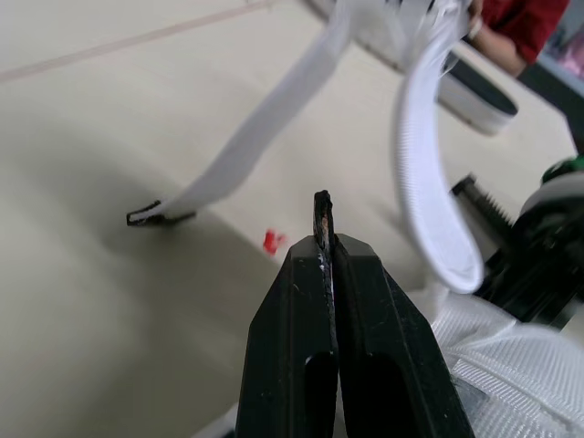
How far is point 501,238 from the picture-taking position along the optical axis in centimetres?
18.2

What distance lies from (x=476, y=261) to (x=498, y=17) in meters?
1.00

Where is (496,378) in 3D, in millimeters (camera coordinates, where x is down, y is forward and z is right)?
(44, 99, 56)

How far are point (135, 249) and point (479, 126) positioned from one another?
0.36 metres

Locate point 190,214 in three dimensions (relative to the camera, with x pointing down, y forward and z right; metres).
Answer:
(-0.002, 0.150, -0.044)

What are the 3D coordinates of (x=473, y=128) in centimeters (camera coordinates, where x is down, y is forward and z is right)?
(-9.5, 37.4, 18.7)

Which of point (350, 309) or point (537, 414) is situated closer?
point (350, 309)

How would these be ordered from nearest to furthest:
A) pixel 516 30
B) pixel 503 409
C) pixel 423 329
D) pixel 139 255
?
pixel 423 329 < pixel 503 409 < pixel 139 255 < pixel 516 30

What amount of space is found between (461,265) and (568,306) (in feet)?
0.31

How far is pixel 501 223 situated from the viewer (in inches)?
7.29

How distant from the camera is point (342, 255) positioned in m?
0.08

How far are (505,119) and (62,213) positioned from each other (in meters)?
0.39

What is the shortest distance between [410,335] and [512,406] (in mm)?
56

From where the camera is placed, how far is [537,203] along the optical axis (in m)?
0.19

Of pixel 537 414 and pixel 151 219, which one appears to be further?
pixel 151 219

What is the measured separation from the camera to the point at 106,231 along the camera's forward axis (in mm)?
131

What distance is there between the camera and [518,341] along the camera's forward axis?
0.11 m

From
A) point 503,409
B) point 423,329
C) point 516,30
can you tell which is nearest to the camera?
point 423,329

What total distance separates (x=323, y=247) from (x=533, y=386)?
0.07 m

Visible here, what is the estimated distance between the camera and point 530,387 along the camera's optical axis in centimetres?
9.8

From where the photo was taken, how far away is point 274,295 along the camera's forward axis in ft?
0.23

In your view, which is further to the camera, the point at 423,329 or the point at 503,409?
the point at 503,409

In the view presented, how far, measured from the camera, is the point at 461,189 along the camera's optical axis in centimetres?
19.8
